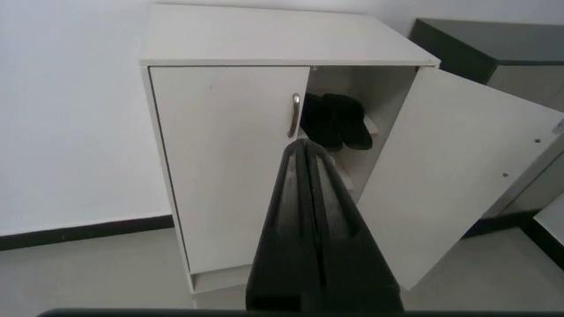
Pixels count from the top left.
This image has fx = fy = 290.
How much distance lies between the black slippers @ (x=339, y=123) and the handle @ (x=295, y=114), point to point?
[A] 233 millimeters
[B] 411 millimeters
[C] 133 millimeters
A
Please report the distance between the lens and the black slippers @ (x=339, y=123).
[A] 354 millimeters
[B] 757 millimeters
B
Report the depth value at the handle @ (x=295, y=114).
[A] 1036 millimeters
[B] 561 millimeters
B
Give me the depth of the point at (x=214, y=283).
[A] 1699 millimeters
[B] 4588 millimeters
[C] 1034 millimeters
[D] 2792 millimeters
C
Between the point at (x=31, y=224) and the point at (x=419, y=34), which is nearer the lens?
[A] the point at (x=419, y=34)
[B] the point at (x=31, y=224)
A
